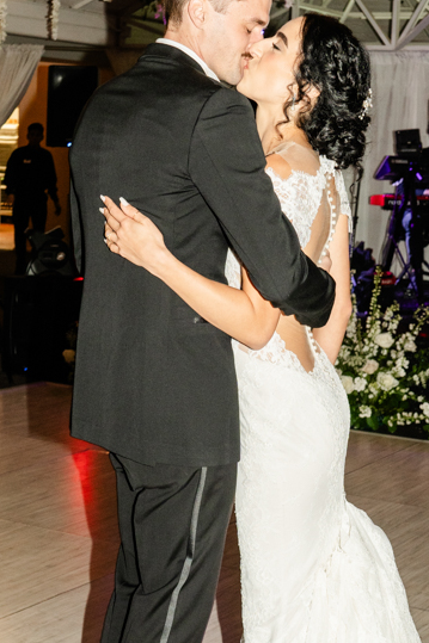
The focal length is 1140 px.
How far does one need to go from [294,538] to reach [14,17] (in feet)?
40.1

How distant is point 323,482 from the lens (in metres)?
2.07

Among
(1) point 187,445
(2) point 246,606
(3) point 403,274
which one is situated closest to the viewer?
(1) point 187,445

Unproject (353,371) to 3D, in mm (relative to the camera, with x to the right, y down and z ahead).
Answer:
(678, 244, 5556)

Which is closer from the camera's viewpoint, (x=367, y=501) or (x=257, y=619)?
(x=257, y=619)

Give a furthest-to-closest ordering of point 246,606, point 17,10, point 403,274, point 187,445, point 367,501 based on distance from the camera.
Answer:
point 17,10 > point 403,274 > point 367,501 > point 246,606 > point 187,445

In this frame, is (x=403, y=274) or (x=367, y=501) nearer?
(x=367, y=501)

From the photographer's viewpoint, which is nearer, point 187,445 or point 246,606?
point 187,445

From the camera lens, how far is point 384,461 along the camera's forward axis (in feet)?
16.1

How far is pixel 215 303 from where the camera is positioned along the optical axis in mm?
1746

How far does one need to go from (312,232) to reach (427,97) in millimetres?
11241

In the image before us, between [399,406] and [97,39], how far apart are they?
10.4 meters

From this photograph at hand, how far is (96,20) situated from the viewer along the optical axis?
14.7 meters

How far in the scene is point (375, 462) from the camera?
489cm

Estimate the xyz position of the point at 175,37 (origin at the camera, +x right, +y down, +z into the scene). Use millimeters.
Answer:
(-63, -459, 1822)

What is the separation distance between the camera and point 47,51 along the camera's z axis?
15.1 metres

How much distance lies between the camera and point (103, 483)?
4.48 metres

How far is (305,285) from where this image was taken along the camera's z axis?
1.75 m

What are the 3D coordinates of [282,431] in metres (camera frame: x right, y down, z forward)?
(0.12, 0.20, 2.03)

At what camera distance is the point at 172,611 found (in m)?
1.82

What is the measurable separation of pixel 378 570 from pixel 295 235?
71 cm

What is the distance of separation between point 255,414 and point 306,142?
0.51 metres

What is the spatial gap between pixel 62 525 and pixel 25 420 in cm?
164
